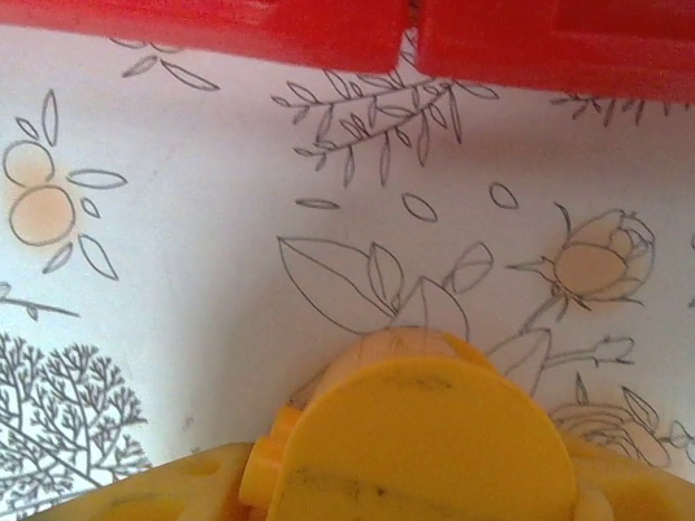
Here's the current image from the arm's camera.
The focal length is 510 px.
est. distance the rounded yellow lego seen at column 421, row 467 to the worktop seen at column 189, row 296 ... 5 cm.
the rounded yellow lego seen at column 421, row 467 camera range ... 6 cm.
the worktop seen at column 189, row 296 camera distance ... 10 cm.
